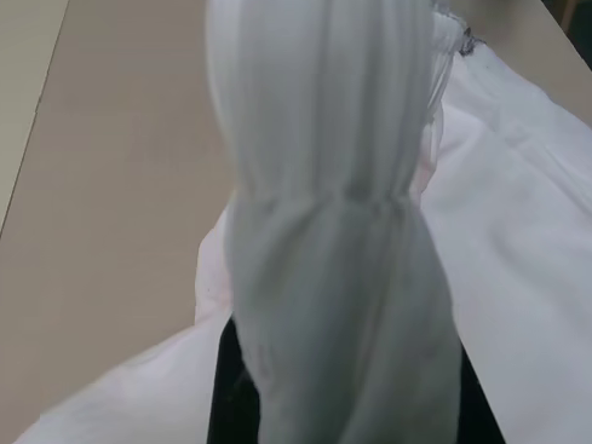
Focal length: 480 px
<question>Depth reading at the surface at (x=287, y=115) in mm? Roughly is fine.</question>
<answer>Approximately 63 mm</answer>
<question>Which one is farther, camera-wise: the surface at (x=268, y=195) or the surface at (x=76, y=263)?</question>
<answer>The surface at (x=76, y=263)</answer>
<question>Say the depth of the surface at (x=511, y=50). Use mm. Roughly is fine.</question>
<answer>Approximately 290 mm</answer>
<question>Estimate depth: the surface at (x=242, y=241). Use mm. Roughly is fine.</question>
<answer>Approximately 66 mm</answer>
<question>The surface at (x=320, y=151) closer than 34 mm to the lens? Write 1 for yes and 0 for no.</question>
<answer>0</answer>
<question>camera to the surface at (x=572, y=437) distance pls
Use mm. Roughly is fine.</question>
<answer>Approximately 177 mm</answer>
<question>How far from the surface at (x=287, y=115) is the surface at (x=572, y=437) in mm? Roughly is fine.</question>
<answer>Approximately 178 mm</answer>
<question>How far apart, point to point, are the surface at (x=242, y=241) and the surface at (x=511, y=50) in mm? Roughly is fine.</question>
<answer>Approximately 284 mm</answer>
